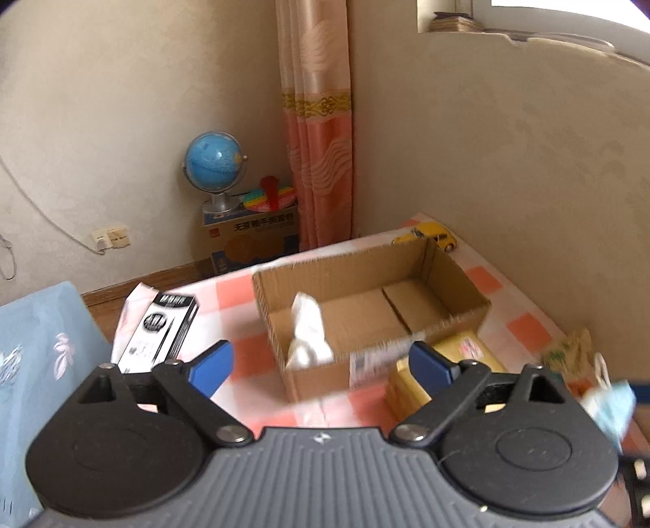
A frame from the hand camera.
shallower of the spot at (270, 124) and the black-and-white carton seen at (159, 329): black-and-white carton seen at (159, 329)
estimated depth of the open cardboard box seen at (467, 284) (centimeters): 31.5
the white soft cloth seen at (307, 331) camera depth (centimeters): 29.1
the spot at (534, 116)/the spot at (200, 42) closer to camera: spot at (534, 116)
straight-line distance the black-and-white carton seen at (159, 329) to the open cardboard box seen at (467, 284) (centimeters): 37.2
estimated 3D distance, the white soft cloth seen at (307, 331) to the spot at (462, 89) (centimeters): 43.4
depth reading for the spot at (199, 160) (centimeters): 85.7
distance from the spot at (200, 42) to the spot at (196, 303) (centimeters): 96.0
